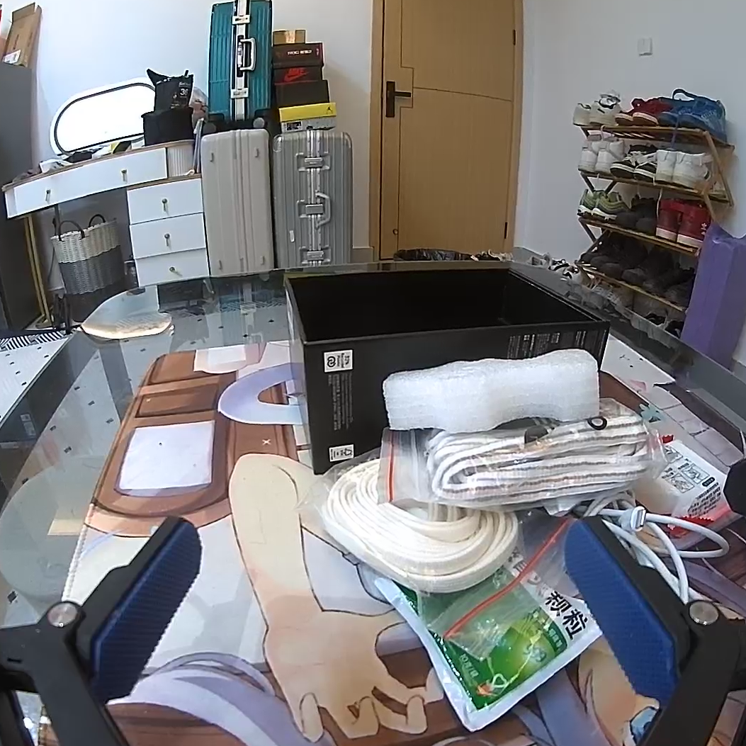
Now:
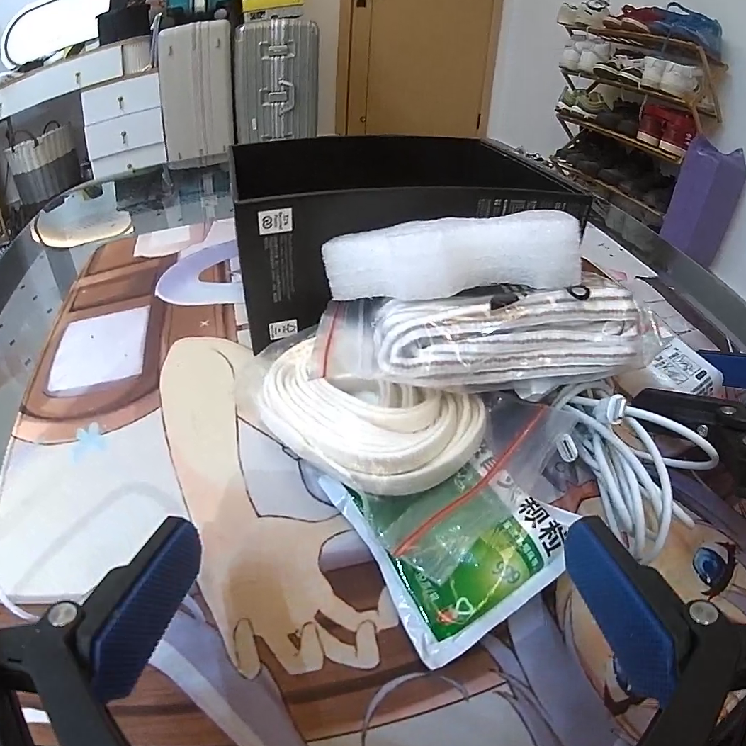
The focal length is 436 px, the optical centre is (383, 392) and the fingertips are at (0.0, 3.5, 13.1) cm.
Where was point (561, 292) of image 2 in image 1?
[582, 424]
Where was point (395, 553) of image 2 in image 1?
[442, 638]
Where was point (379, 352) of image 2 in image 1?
[433, 480]
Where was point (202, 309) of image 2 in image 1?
[264, 428]
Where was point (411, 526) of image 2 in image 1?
[455, 616]
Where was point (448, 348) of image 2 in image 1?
[489, 475]
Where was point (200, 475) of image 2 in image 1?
[269, 575]
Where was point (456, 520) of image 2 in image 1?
[492, 612]
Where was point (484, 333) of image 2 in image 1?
[518, 461]
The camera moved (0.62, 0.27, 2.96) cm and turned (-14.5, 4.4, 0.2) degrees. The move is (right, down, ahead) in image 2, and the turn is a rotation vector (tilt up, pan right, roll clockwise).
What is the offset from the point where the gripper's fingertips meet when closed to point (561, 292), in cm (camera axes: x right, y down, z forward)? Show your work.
Match in image 1: (582, 424)
Lens distortion: too large to triangulate
Depth ≈ 13.1 cm
Right of the camera ≈ 5.8 cm
Down from the camera ≈ -3.2 cm
From the fingertips = (right, down, depth) - fingertips = (5.8, -3.2, 13.1) - (0.0, 3.5, 13.1) = (5.8, -6.7, 0.0) cm
Between the fingers? no
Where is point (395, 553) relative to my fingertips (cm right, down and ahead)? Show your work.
Match in image 1: (442, 638)
Lens distortion: too large to triangulate
Depth ≈ 11.4 cm
Right of the camera ≈ 0.3 cm
Down from the camera ≈ 4.4 cm
From the fingertips = (right, down, depth) - fingertips = (0.3, 4.4, 11.4) - (0.0, 3.5, 13.1) = (0.3, 0.9, -1.7) cm
Between the fingers? yes
